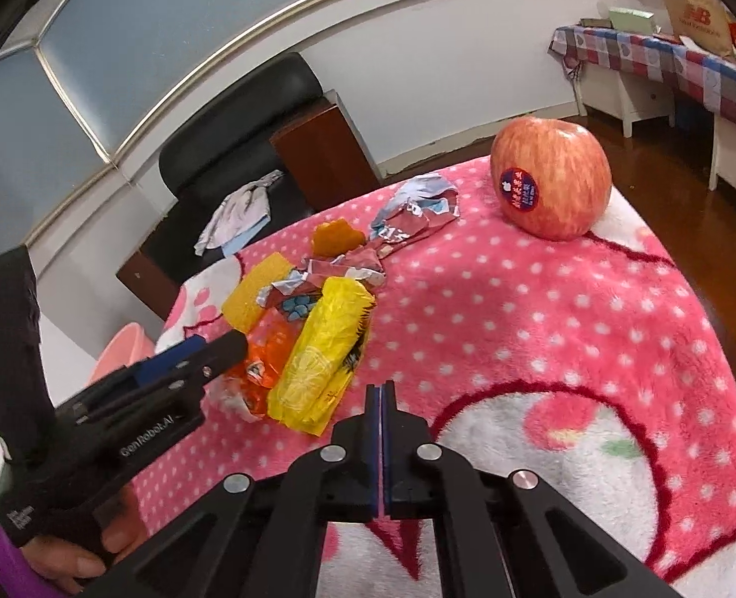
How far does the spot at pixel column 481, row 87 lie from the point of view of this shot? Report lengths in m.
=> Close to 1.165 metres.
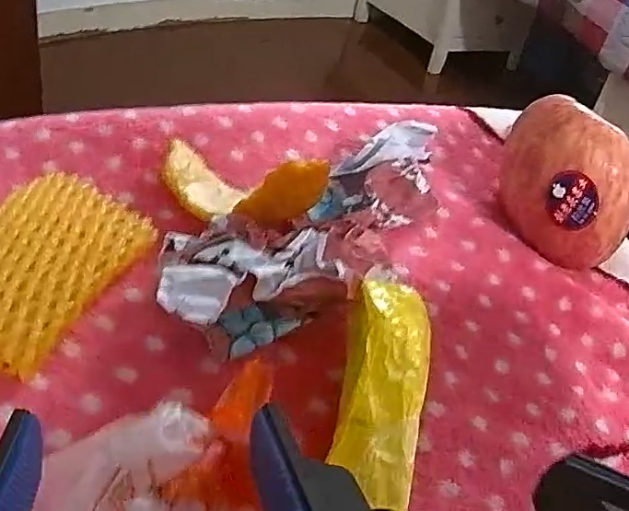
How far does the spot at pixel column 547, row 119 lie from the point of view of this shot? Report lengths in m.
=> Close to 0.252 metres.
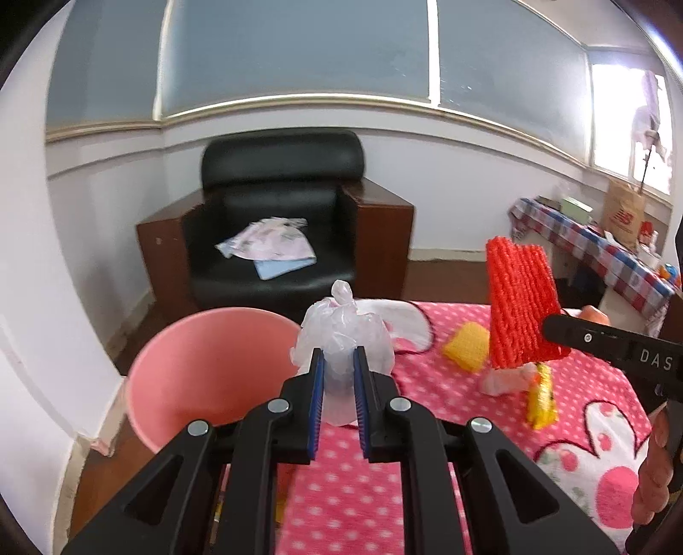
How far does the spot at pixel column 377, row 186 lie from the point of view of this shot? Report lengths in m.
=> Close to 1.080 metres.
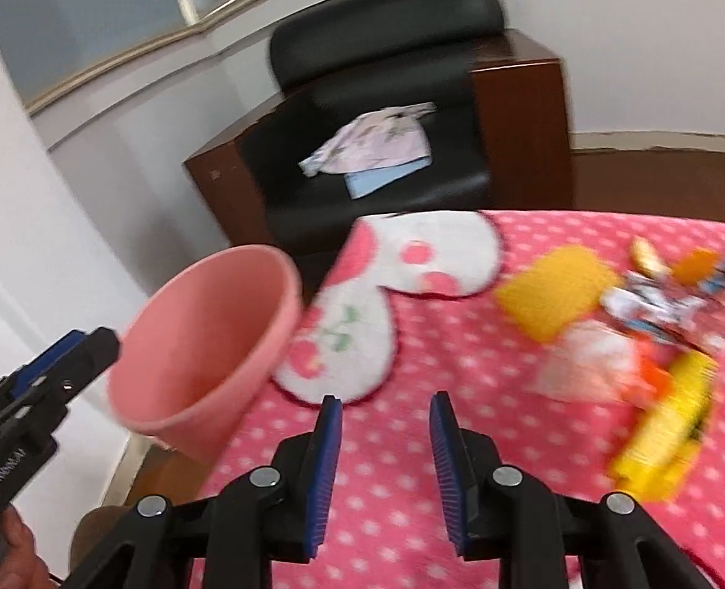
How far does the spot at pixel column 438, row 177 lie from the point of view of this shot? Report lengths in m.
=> Close to 0.748 metres.
